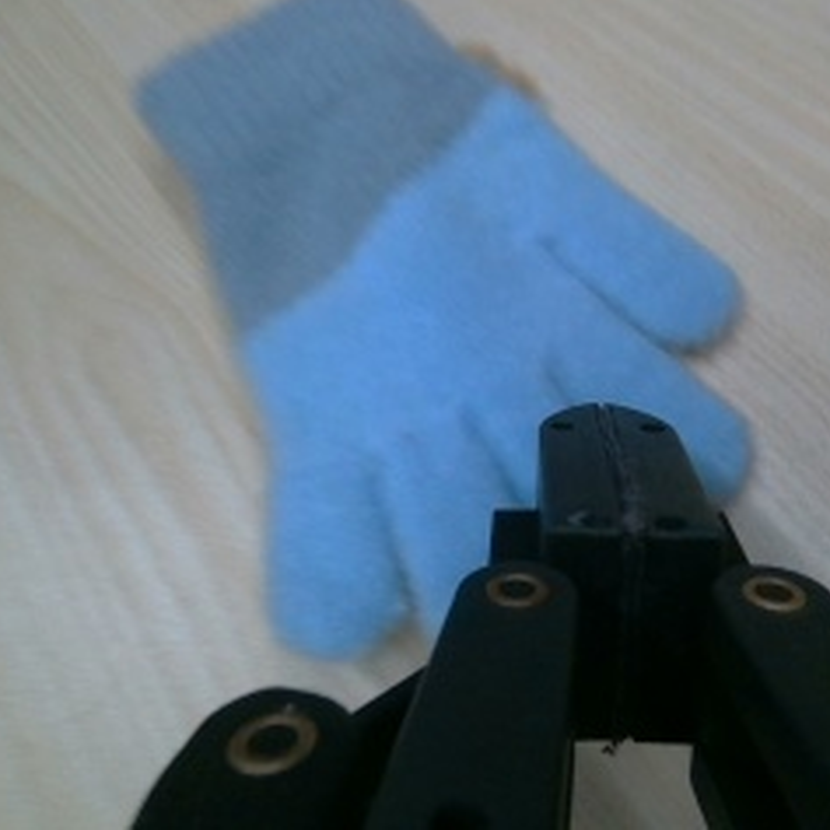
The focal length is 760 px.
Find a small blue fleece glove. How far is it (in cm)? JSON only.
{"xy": [460, 288], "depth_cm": 12.5}
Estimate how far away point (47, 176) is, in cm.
16.0
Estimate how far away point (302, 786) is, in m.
0.05
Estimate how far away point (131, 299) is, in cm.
14.5
